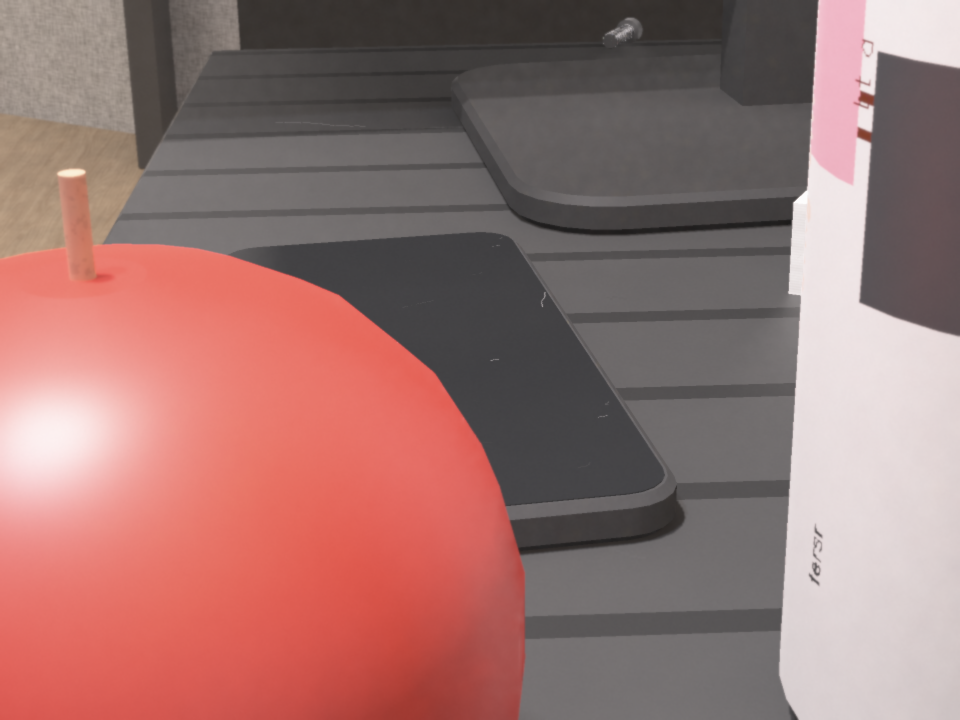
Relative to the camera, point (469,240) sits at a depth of 0.394 metres.
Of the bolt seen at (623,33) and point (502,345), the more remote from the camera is the bolt seen at (623,33).
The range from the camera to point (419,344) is 0.331 metres.
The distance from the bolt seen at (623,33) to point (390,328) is 0.331 metres.
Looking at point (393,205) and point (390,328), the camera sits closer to point (390,328).
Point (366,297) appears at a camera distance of 0.358 metres.
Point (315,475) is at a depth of 0.143 metres.
